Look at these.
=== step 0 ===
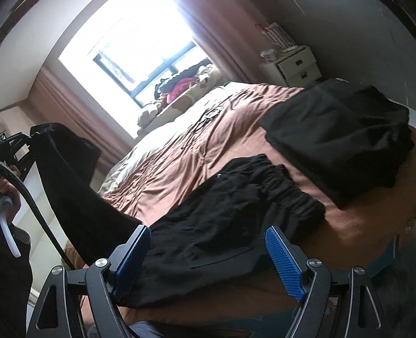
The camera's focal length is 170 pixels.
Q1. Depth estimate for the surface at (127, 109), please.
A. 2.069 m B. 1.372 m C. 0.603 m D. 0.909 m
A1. B

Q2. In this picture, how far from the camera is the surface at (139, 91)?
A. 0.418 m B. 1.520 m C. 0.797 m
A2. B

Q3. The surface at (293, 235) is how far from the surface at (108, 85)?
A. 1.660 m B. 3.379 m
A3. A

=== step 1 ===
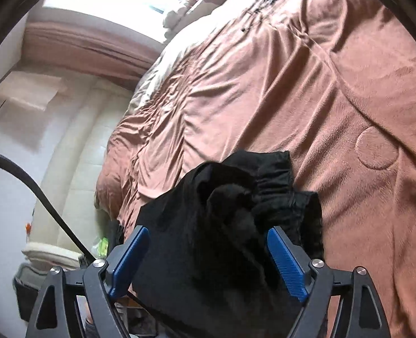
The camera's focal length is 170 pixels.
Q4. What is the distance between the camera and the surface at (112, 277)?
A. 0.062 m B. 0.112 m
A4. A

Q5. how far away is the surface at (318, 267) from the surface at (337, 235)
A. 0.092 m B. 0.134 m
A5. B

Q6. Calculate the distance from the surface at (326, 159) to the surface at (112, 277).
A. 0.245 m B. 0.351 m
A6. A

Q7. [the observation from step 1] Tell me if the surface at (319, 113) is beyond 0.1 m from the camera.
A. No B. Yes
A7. B

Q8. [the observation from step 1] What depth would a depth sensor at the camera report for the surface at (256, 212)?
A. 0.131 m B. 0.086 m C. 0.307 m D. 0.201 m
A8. D

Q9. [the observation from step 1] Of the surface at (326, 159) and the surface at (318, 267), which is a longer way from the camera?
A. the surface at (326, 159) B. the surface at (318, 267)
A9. A

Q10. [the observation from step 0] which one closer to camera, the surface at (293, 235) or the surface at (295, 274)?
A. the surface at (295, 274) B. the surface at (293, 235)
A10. A

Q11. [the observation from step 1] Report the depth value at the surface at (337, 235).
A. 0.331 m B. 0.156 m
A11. B

